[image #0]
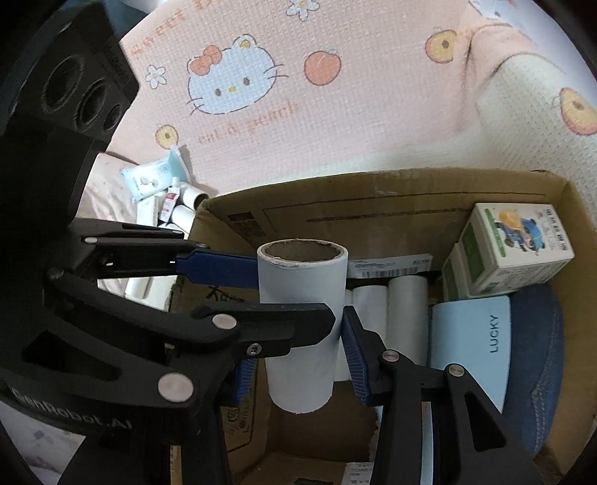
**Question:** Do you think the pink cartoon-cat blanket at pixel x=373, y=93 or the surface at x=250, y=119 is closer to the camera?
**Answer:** pink cartoon-cat blanket at pixel x=373, y=93

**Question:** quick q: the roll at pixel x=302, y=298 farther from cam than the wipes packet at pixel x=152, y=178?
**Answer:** no

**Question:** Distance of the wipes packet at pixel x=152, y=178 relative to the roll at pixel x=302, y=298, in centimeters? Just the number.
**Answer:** 50.3

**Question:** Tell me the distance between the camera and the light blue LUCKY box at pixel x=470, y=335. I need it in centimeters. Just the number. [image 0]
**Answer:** 11.6

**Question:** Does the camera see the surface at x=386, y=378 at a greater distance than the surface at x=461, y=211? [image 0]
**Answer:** no

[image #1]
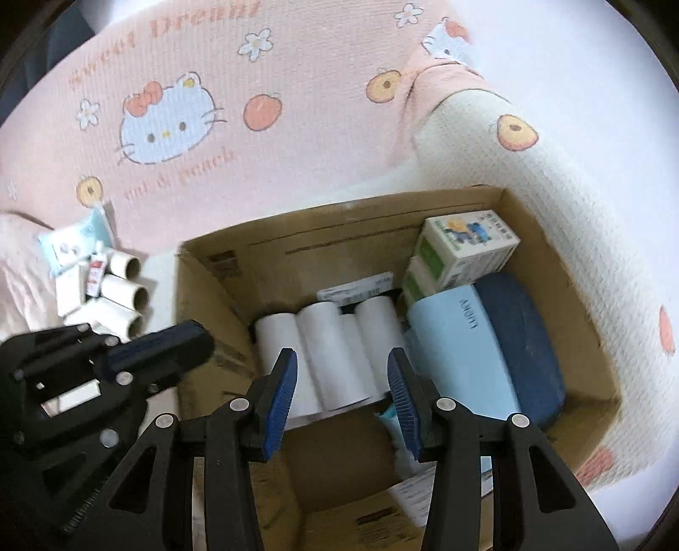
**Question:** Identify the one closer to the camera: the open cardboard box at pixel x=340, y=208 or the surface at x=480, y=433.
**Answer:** surface at x=480, y=433

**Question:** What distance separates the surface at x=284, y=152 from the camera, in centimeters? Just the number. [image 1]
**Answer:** 43.4

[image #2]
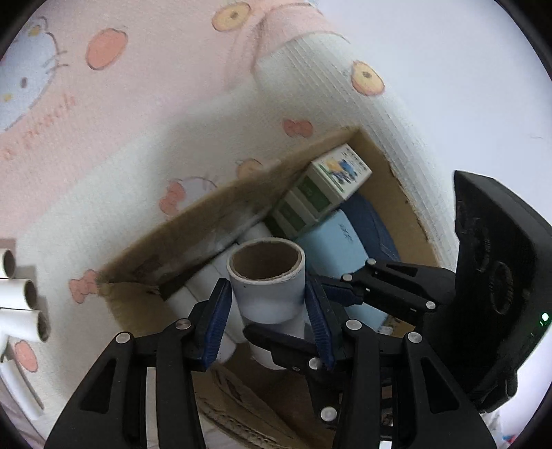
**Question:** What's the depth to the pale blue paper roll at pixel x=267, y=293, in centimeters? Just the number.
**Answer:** 10.5

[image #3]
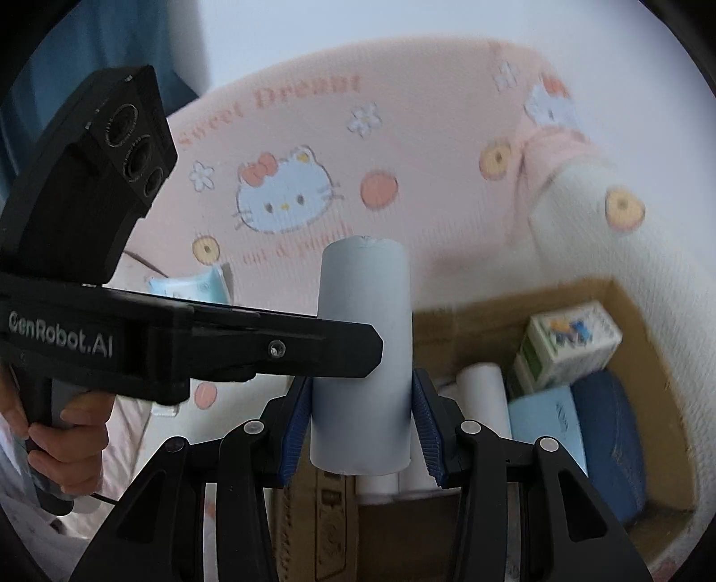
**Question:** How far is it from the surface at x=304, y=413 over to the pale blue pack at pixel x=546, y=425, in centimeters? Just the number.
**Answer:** 18.8

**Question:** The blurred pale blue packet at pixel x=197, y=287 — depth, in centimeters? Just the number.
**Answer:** 47.6

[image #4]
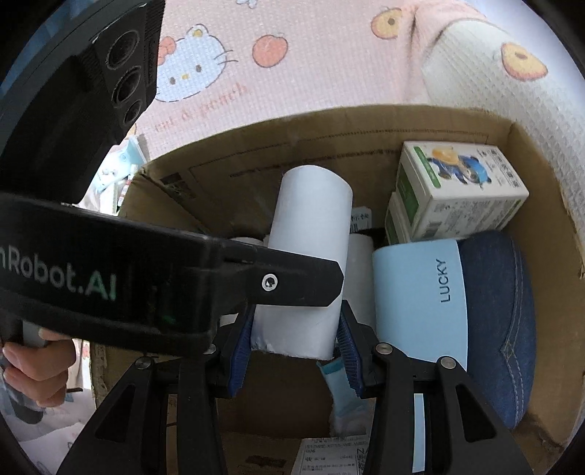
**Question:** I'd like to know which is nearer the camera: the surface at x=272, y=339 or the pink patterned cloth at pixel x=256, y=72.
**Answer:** surface at x=272, y=339

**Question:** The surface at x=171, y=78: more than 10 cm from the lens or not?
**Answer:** yes

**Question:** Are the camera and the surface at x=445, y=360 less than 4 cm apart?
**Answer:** no

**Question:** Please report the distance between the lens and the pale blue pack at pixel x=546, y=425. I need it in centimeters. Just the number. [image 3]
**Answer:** 16.2

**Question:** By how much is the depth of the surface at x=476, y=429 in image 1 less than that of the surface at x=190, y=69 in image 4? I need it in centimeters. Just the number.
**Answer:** 24.5

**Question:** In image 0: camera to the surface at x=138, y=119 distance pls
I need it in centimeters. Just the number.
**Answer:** 33.6

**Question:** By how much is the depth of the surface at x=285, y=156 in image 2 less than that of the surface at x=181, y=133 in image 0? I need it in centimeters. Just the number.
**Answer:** 24.3

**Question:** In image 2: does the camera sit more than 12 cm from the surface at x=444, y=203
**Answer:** yes

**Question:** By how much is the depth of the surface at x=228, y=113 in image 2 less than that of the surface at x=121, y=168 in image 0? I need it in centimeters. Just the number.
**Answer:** 10.4

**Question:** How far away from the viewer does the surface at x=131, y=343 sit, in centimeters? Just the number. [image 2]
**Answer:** 6.2

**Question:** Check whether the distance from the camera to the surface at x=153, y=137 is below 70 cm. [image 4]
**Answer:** yes

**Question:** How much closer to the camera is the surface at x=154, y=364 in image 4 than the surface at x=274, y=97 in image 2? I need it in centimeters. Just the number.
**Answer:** 23.8

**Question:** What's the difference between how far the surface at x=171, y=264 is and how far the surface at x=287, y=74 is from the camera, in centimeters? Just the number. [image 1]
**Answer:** 11.9

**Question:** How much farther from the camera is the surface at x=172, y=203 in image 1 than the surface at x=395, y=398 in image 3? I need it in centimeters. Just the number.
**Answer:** 31.1

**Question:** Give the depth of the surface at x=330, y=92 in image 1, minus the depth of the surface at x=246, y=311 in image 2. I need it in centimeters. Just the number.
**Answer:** 21.9

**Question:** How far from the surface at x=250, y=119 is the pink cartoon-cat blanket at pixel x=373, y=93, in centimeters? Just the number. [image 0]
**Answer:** 25.3

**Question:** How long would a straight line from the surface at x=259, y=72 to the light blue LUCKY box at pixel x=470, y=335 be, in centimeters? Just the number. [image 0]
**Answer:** 50.3

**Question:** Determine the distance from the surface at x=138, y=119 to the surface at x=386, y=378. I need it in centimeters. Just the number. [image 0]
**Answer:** 55.6

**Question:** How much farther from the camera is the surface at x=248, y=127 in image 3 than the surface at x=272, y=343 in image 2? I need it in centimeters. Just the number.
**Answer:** 26.9

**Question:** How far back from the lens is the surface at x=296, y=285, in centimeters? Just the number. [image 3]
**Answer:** 54.8

